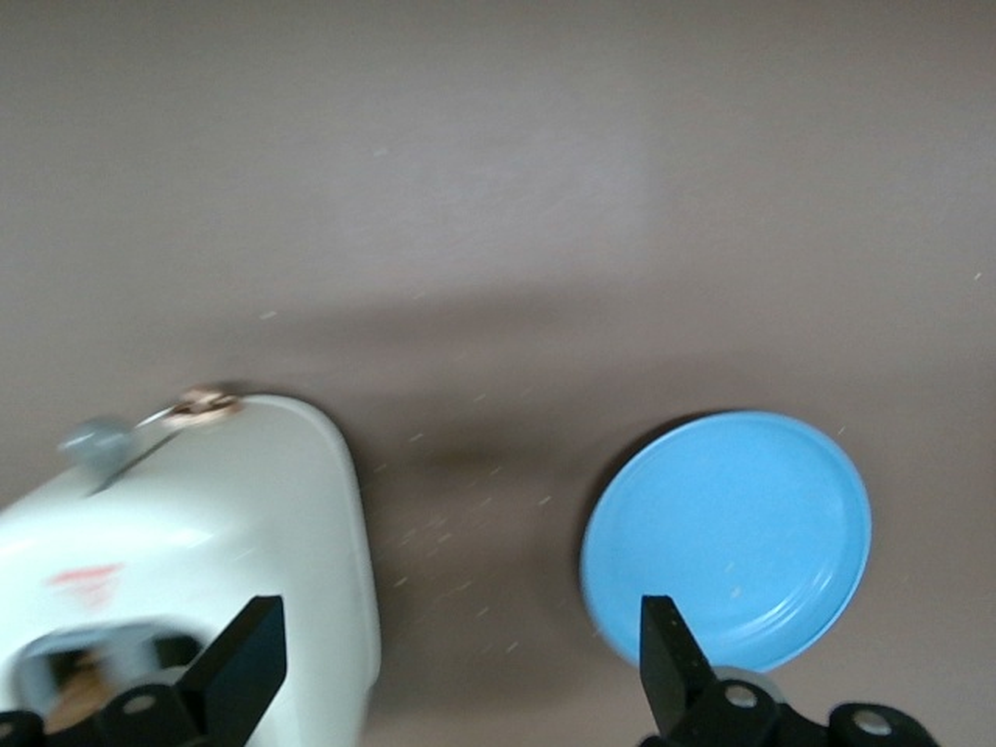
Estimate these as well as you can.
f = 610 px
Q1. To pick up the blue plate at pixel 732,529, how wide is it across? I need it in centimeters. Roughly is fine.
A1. 20 centimeters.

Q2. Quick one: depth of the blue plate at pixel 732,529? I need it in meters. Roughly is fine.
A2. 0.42 meters.

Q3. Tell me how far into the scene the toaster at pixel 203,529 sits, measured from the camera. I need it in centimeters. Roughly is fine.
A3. 24 centimeters.

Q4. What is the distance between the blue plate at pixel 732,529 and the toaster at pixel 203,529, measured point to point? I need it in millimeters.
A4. 341 millimeters.

